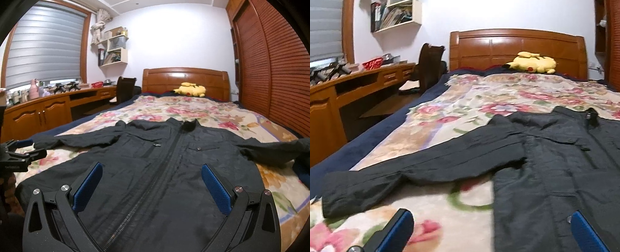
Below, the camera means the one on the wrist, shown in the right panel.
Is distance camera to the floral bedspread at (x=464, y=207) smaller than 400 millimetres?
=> Yes.
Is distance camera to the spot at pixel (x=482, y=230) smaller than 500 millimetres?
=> Yes.
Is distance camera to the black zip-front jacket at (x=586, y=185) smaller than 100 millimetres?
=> No.
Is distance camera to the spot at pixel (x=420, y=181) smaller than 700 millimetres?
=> Yes.
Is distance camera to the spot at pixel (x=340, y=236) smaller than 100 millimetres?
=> No.
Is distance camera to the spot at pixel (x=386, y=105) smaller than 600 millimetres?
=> No.
